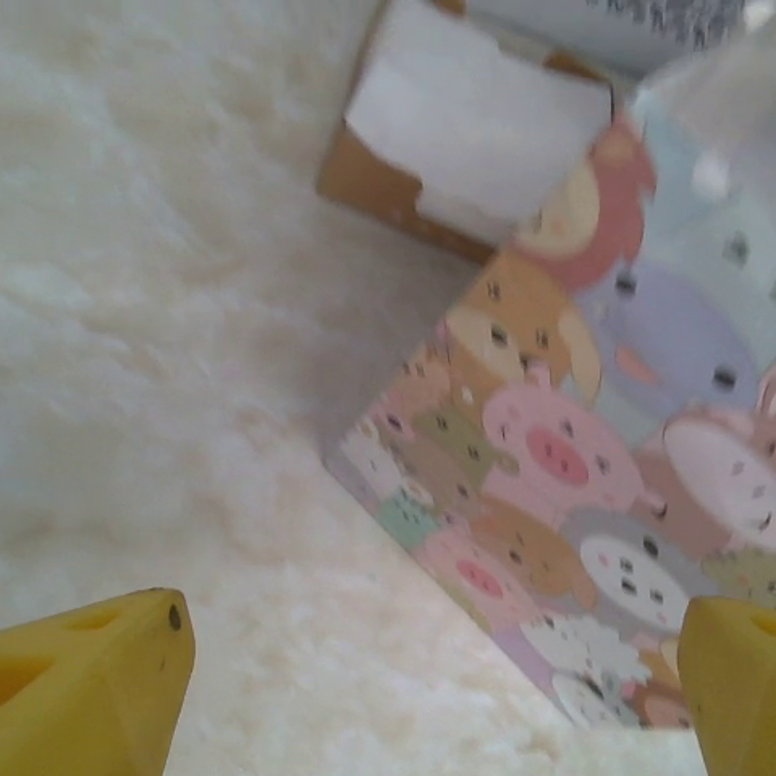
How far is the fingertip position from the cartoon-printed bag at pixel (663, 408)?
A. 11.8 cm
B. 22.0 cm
A.
